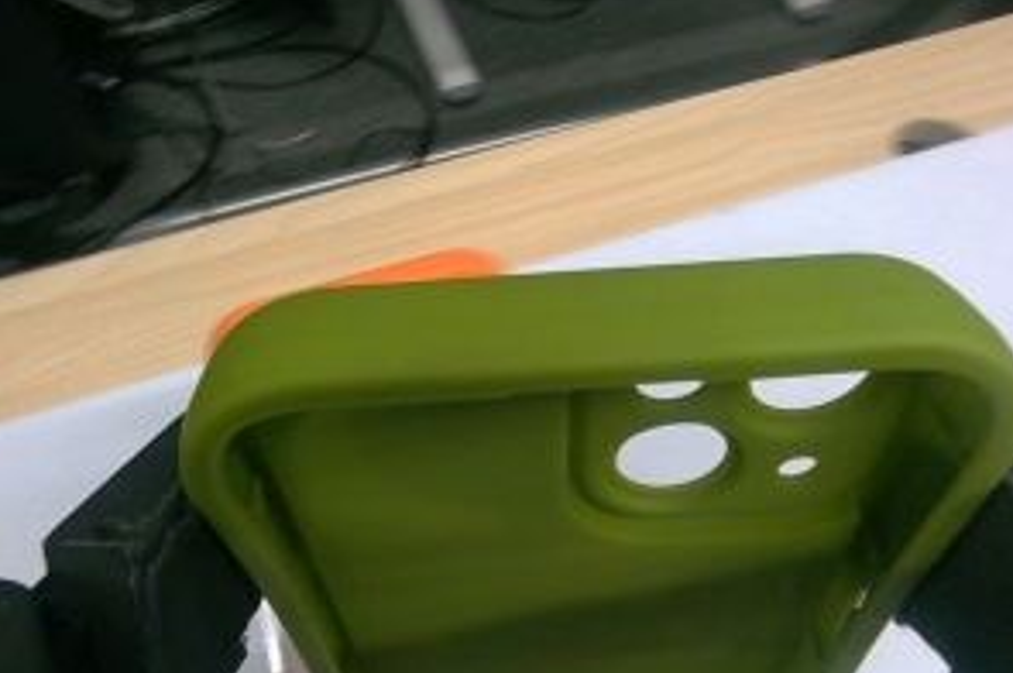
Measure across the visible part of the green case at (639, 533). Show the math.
True span ≈ 7.3 cm
Edge pixels: (237, 559), (970, 513)
Span in the image = sqrt((970 - 237)^2 + (559 - 513)^2) = 734 px
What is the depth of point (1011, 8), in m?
1.504
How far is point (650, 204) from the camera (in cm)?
40.3
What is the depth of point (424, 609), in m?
0.092
